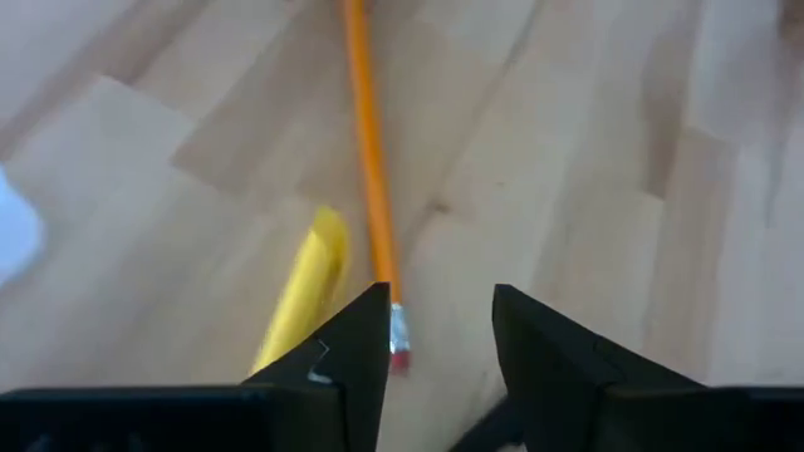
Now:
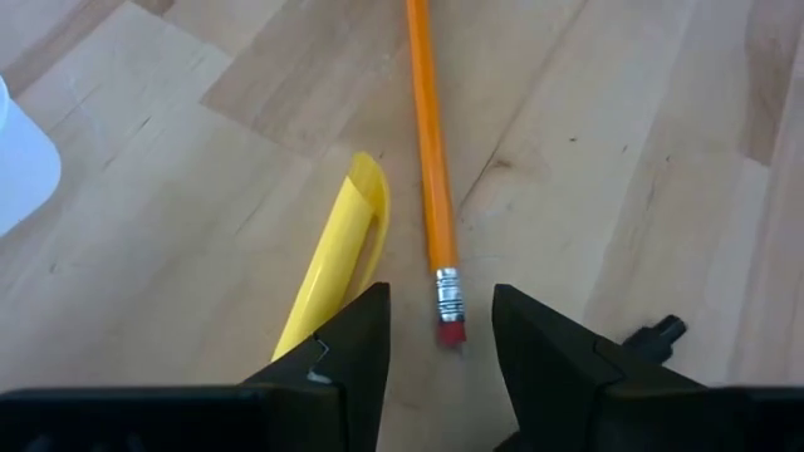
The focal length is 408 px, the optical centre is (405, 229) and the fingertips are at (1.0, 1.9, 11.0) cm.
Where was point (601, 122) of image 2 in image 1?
[523, 168]
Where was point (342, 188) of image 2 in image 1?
[306, 238]
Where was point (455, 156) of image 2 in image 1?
[397, 203]
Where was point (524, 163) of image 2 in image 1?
[458, 207]
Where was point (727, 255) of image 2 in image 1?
[629, 277]
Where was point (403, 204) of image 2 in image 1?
[355, 248]
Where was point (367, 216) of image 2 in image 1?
[329, 262]
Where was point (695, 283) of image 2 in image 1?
[603, 303]
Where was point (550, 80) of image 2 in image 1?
[479, 133]
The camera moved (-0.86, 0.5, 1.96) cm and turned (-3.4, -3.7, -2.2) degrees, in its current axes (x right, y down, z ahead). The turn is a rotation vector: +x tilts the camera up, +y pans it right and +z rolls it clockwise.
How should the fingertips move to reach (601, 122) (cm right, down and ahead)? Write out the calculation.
Match in image 1: (523, 168)
Lens distortion: small
With the camera's turn undone = (523, 168) rotated by (3.4, 3.7, 2.2) degrees = (556, 147)
Parallax in x = 556 - 601 = -45 px
Pixels from centre = 556 - 405 = 151 px
Depth = (focal length * move right - pixels from centre * move ahead) / parallax = (408 * (-0.86) - 151 * 1.96) / (-45) = (-350.88 - 295.96) / (-45) = -646.84 / (-45) = 14.4 cm
Right of the camera = (x - centre x) * depth / focal length = (601 - 405) * 14.4 / 408 = 6.9 cm
Down from the camera = (y - centre y) * depth / focal length = (122 - 229) * 14.4 / 408 = -3.8 cm
From the fingertips = (right, down, depth) - fingertips = (6.9, -3.8, 14.4) - (1.0, 1.9, 11.0) = (5.9, -5.7, 3.4) cm
Between the fingers? no
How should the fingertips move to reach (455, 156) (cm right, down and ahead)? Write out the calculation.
Match in image 1: (397, 203)
Lens distortion: small
With the camera's turn undone = (397, 203) rotated by (3.4, 3.7, 2.2) degrees = (425, 179)
Parallax in x = 425 - 455 = -30 px
Pixels from centre = 425 - 405 = 20 px
Depth = (focal length * move right - pixels from centre * move ahead) / parallax = (408 * (-0.86) - 20 * 1.96) / (-30) = (-350.88 - 39.2) / (-30) = -390.08 / (-30) = 13.0 cm
Right of the camera = (x - centre x) * depth / focal length = (455 - 405) * 13.0 / 408 = 1.6 cm
Down from the camera = (y - centre y) * depth / focal length = (156 - 229) * 13.0 / 408 = -2.3 cm
From the fingertips = (right, down, depth) - fingertips = (1.6, -2.3, 13.0) - (1.0, 1.9, 11.0) = (0.6, -4.2, 2.0) cm
Between the fingers? no
